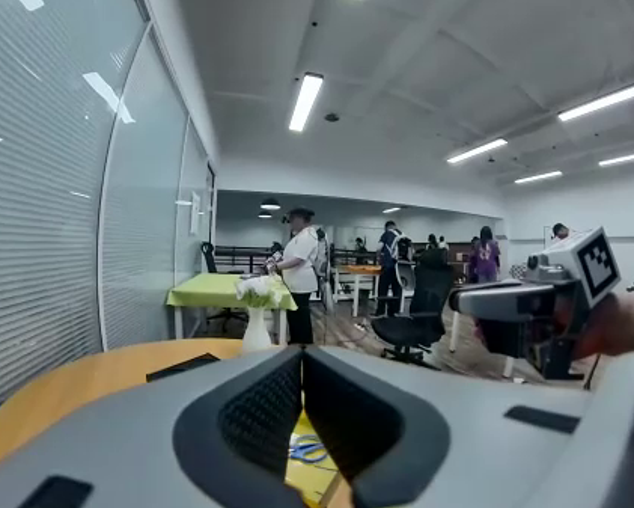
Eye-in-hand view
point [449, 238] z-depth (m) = 6.69
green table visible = yes
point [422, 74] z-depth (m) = 2.75
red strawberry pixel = not in view
